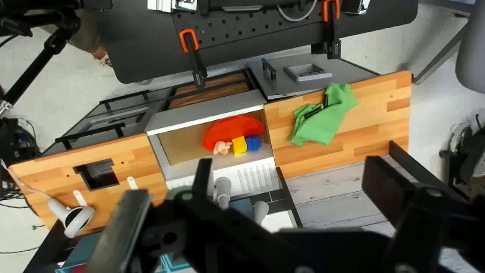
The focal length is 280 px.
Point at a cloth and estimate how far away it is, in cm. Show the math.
Location: (322, 121)
Opposite edges: (298, 146), (342, 83)
Size in the image = √((342 - 298)² + (146 - 83)²) = 77 px
True size ≈ 20.3 cm
Distance from the camera = focal length · true size / size in the image = 280 · 20.3 / 77 = 73.8 cm
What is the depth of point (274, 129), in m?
0.78
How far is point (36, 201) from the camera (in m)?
0.82
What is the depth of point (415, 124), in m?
1.47
